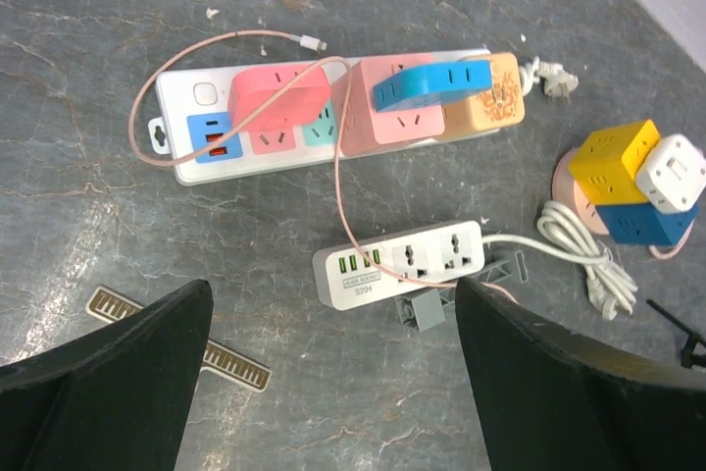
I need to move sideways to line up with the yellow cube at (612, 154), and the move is 26.5 cm right.
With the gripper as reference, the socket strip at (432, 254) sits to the right.
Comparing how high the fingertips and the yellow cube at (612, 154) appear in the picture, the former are lower.
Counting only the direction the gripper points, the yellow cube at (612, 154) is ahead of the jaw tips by 23.2 cm.
